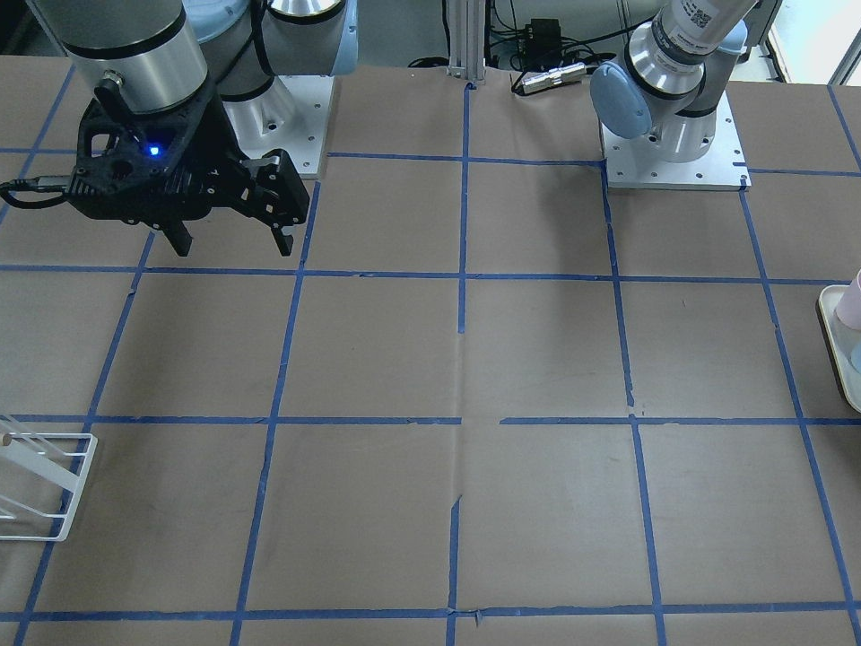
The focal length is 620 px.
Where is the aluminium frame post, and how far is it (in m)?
(467, 32), 1.109 m
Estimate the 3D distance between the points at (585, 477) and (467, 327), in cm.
27.5
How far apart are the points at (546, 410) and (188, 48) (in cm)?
60.6
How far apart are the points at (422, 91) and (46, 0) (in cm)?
87.0
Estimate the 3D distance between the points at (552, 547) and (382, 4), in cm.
223.6
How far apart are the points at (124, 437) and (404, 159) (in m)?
0.606
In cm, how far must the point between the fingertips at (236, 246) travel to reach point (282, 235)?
5.4
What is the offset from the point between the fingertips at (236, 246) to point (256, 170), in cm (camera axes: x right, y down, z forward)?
5.0, -4.9, -7.9
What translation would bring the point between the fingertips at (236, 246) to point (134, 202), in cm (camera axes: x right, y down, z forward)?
1.1, -0.6, -17.1
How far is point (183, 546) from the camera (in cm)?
76.0
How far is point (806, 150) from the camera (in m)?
1.147
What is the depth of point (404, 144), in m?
1.100
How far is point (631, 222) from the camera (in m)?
1.039
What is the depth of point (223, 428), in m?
0.832
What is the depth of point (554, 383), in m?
0.890
